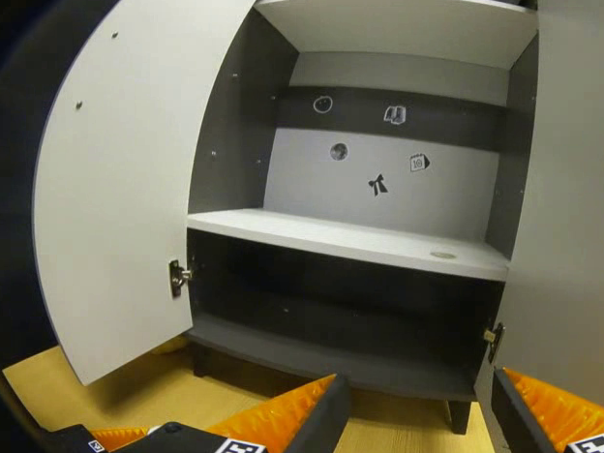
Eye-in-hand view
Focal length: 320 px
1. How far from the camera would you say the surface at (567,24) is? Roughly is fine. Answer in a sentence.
The distance between the lens and the surface at (567,24) is 172 mm.
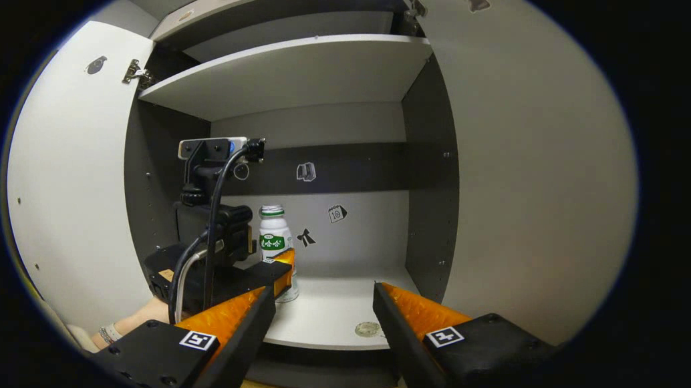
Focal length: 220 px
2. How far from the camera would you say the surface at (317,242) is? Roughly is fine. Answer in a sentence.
The distance between the lens and the surface at (317,242) is 468 mm.
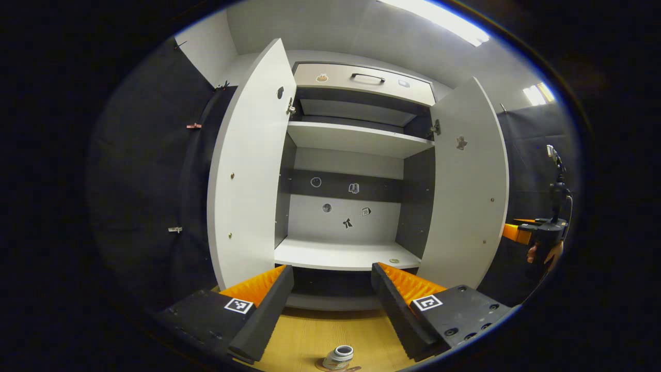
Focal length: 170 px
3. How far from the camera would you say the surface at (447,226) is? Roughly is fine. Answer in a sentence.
The distance between the lens and the surface at (447,226) is 340 mm.
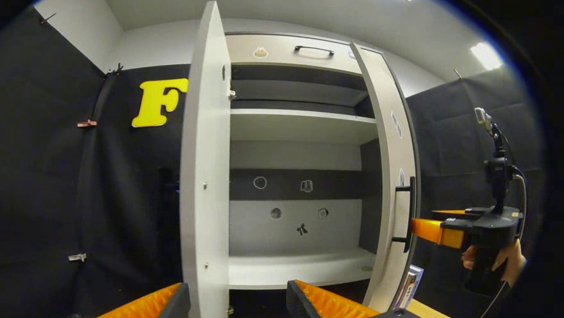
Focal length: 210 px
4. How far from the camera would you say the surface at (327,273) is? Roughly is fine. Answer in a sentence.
The distance between the lens and the surface at (327,273) is 447 mm.
